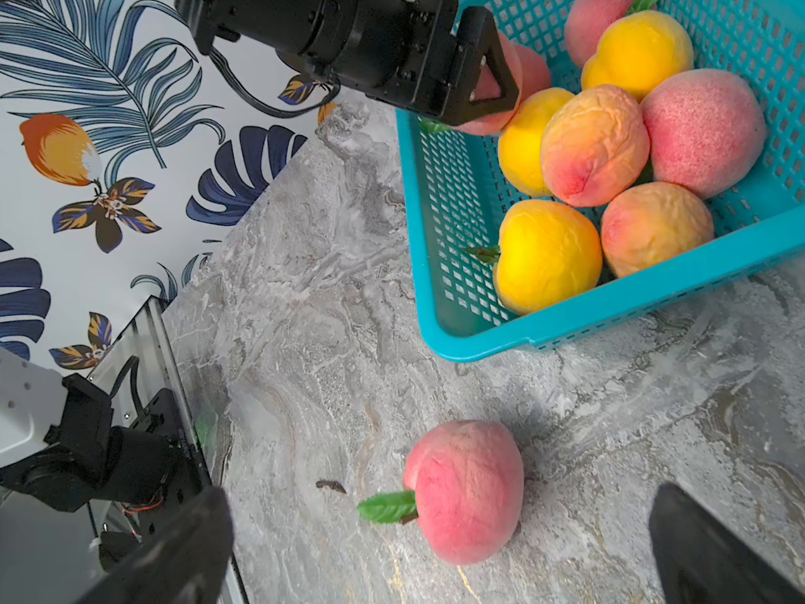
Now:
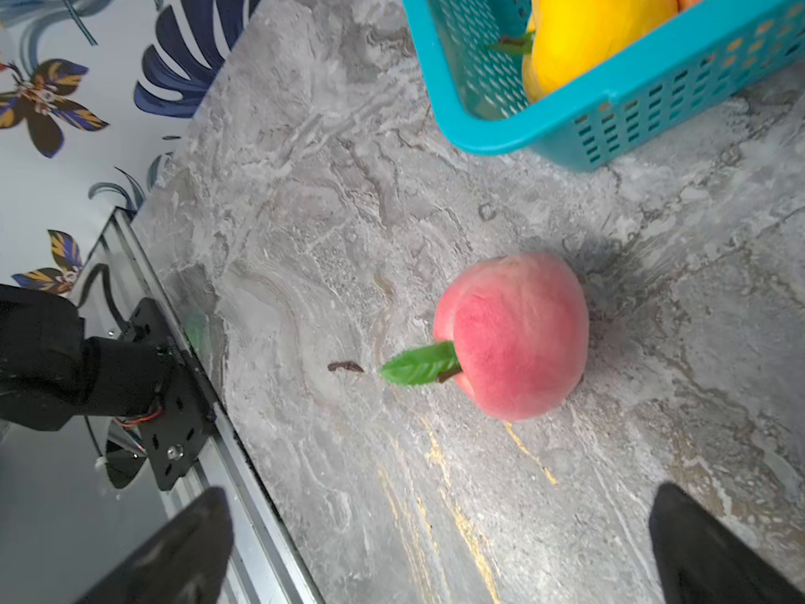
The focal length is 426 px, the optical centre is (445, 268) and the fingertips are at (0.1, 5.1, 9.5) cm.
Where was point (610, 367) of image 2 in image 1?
[542, 524]
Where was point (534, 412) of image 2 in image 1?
[472, 560]
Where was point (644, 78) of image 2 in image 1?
[557, 332]
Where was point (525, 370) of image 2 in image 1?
[464, 527]
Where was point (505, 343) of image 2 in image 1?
[451, 504]
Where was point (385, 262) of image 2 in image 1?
[375, 396]
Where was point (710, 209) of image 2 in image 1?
[625, 402]
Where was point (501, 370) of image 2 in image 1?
[446, 525]
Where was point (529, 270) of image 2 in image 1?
[476, 443]
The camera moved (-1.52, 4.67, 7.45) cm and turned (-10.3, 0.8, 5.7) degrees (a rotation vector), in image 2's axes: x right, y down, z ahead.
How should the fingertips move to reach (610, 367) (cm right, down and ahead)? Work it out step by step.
Same point in image 1: (542, 524)
Lens distortion: small
Corrected for the turn = (542, 524) rotated by (10.3, -0.8, -5.7) degrees = (547, 419)
Disparity in x = 547 − 610 = -63 px
Pixels from centre = 547 − 445 = 102 px
Depth = (focal length × move right − pixels from centre × move ahead) / disparity = (426 × (-1.52) − 102 × 7.45) / (-63) = (-647.52 − 759.9) / (-63) = -1407.42 / (-63) = 22.3 cm
Right of the camera ≈ 8.7 cm
Down from the camera ≈ 4.9 cm
Offset = (right, down, depth) − fingertips = (8.7, 4.9, 22.3) − (0.1, 5.1, 9.5) = (8.6, -0.2, 12.8) cm
Would closing now pinch that exact spot? no
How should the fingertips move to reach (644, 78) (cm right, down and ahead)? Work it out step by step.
Same point in image 1: (557, 332)
Lens distortion: small, but non-square pixels can throw off triangulation
Depth ≈ 14.2 cm
Right of the camera ≈ 6.7 cm
Down from the camera ≈ -5.9 cm
Offset = (right, down, depth) − fingertips = (6.7, -5.9, 14.2) − (0.1, 5.1, 9.5) = (6.6, -11.0, 4.7) cm
Would closing now pinch that exact spot? no
